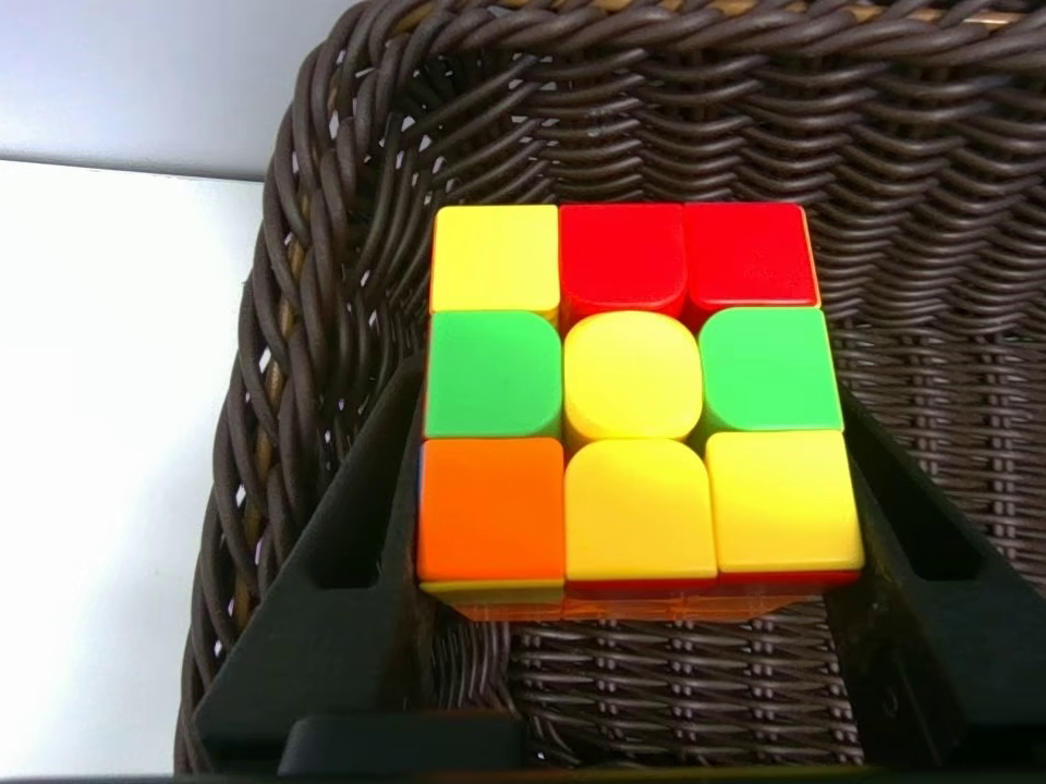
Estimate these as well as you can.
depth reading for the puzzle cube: 9.8 cm
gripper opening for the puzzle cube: 1.9 cm
